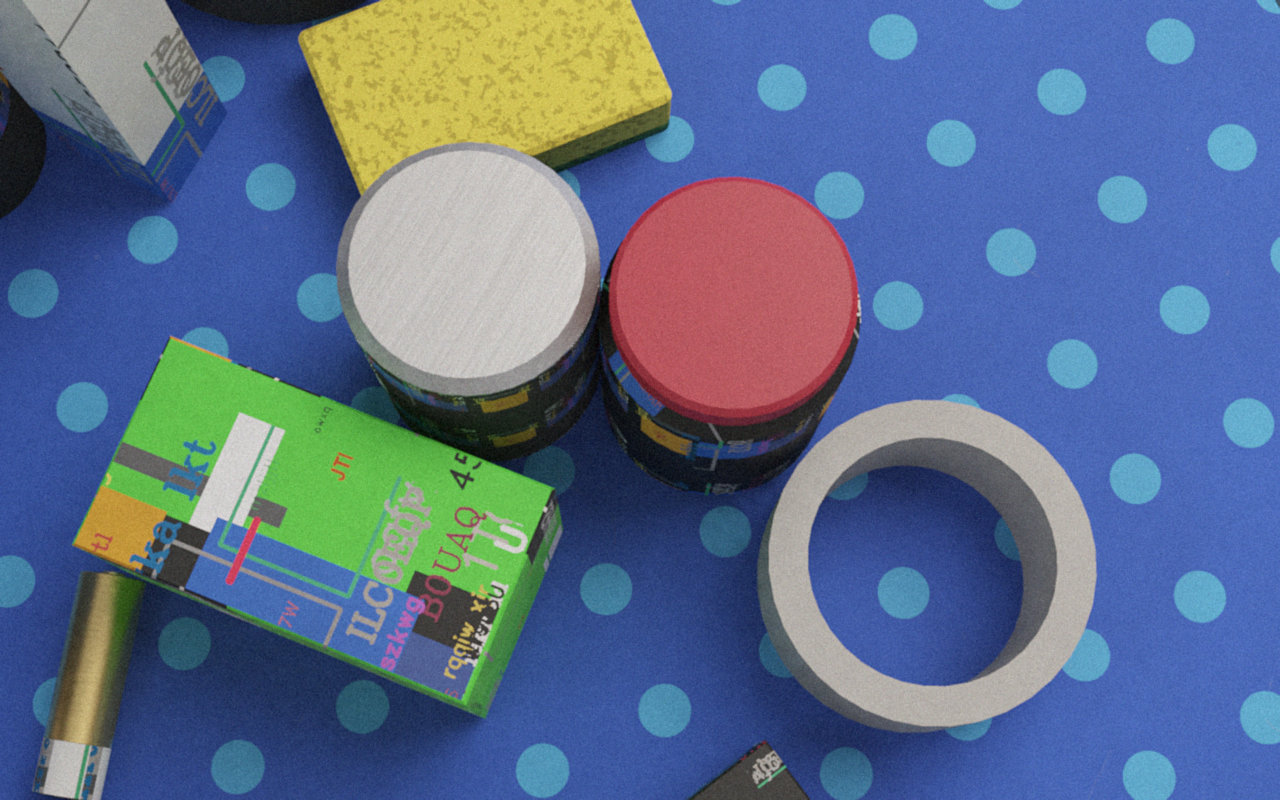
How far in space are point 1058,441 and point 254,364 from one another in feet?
0.887

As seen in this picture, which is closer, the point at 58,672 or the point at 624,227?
the point at 58,672

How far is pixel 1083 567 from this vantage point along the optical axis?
0.564m

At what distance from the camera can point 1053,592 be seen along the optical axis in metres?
0.564

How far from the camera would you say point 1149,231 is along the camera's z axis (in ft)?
2.090

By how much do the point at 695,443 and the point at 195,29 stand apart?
25.2 centimetres

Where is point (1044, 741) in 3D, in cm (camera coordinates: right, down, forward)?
(13.1, 11.0, 60.0)

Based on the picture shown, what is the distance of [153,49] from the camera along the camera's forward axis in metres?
0.561

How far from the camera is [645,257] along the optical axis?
0.510 meters

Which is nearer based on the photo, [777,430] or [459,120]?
[777,430]

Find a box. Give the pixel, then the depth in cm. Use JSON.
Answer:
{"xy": [325, 526], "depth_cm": 52.9}

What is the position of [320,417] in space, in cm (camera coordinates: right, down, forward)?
(-9.2, 0.5, 53.6)

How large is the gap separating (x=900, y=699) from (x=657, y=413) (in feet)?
0.386

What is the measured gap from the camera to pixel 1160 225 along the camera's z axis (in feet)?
2.092

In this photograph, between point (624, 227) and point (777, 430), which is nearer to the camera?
point (777, 430)

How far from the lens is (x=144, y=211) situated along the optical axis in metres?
0.634

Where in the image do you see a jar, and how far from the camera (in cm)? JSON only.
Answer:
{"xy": [725, 333], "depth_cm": 50.5}

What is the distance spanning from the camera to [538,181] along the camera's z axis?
52.3 centimetres

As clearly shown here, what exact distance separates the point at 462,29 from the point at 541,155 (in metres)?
0.050
